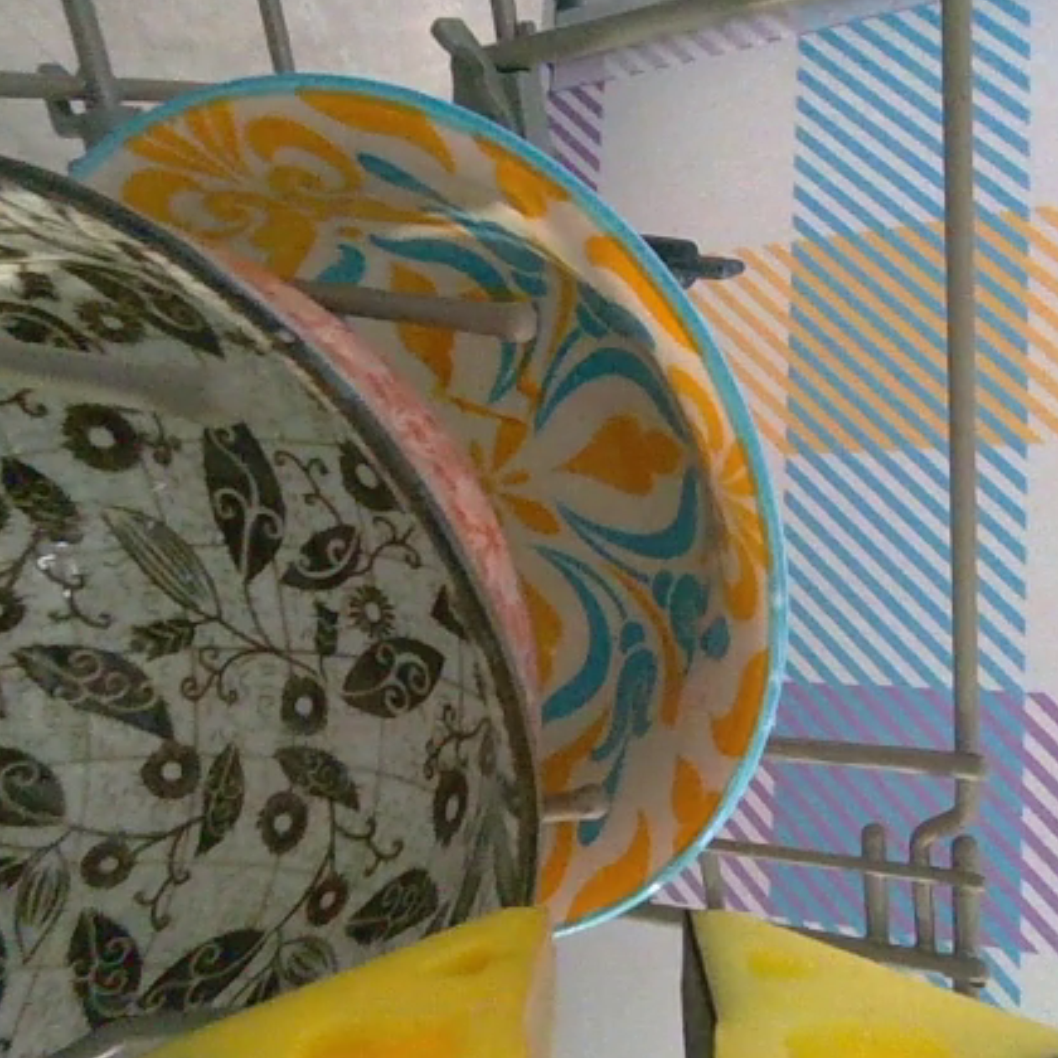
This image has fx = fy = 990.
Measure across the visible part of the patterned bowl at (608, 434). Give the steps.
Actual span ≈ 9.9 cm
Edge pixels: (281, 79), (739, 794)
Span in pixels = √((739 - 281)² + (794 - 79)²) = 849 px
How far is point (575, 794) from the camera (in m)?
0.151
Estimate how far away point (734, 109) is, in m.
0.407
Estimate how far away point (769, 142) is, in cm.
40.0
